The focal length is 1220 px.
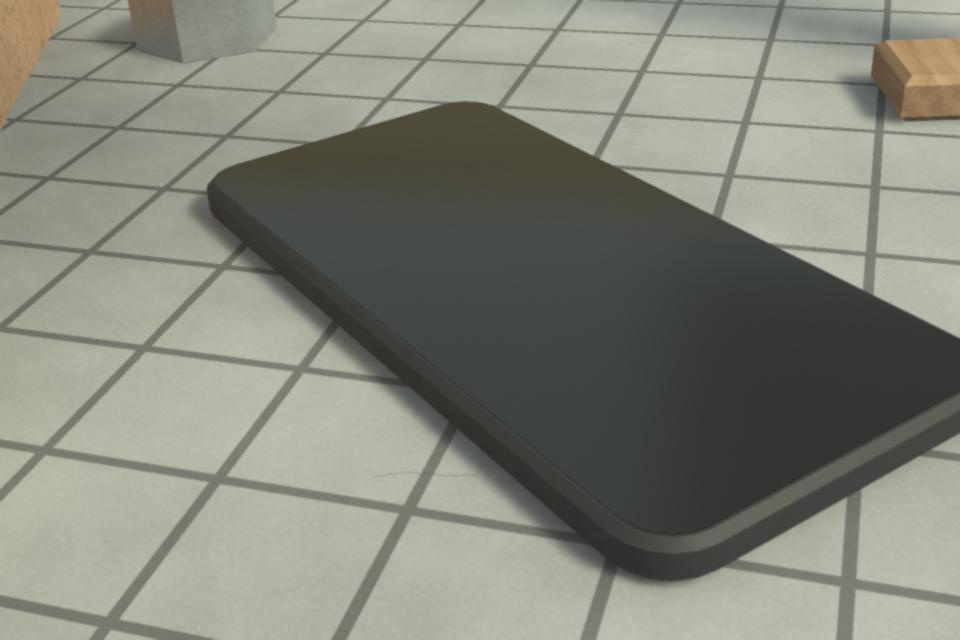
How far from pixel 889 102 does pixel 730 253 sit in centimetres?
10.9

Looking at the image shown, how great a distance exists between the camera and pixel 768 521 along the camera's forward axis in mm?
171

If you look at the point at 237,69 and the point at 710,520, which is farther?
the point at 237,69

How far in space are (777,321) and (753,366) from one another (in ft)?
0.050

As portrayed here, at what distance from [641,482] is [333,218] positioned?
105 mm

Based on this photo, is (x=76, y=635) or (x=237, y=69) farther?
(x=237, y=69)

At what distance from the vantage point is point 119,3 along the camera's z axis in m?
0.426

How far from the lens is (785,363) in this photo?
0.655ft

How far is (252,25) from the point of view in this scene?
1.214 feet

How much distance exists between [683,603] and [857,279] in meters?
0.097

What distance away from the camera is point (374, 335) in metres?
0.217

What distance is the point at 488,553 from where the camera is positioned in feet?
0.579

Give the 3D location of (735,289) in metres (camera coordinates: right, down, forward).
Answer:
(0.046, -0.006, 0.221)

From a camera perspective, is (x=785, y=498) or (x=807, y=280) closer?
(x=785, y=498)

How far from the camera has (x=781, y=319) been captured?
0.211m

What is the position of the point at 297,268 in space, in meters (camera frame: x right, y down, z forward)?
(-0.036, -0.010, 0.239)

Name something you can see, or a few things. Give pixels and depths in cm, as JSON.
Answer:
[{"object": "phone", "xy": [599, 331], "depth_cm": 21.1}]

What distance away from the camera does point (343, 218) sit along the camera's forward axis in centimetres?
25.4
